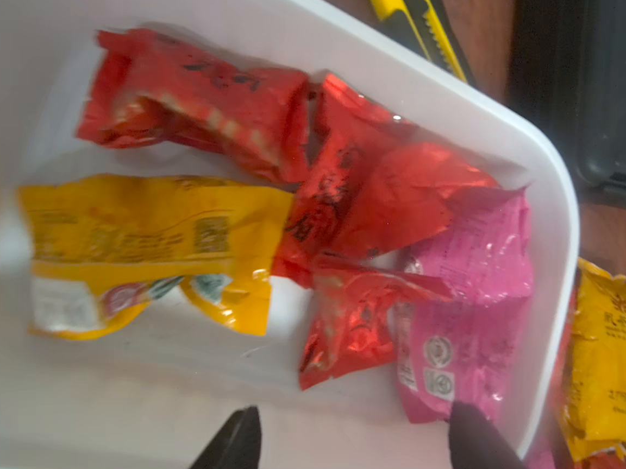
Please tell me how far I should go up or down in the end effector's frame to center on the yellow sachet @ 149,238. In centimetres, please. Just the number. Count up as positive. 2.1
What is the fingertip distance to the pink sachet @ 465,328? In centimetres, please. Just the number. 9.1
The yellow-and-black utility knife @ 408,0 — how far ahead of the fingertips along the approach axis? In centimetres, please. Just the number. 16.5
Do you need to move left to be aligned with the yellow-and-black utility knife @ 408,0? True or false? false
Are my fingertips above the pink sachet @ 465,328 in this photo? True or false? false
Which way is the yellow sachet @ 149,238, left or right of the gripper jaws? left
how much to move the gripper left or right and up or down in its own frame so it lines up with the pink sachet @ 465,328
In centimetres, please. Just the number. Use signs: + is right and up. [5.0, -3.6]
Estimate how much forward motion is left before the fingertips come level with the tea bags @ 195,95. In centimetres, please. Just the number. 7.4
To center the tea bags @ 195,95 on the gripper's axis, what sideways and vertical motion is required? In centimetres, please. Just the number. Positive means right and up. [-5.9, 6.3]
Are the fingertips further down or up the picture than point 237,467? up
